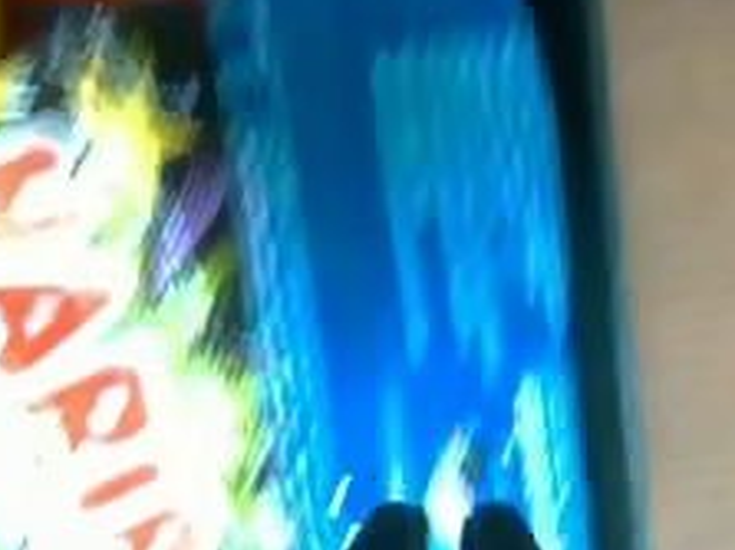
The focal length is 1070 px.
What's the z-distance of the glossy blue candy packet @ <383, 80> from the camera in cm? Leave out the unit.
13.8

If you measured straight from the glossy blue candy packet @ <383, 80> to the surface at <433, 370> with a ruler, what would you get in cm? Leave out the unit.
3.9

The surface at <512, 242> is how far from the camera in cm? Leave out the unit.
13.9

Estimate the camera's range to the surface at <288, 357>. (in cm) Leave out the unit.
15.0

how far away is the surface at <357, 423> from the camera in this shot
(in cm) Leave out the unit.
14.9

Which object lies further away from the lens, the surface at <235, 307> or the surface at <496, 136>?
surface at <235, 307>

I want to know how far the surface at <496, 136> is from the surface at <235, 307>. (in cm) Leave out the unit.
5.0

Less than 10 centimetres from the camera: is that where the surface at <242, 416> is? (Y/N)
N

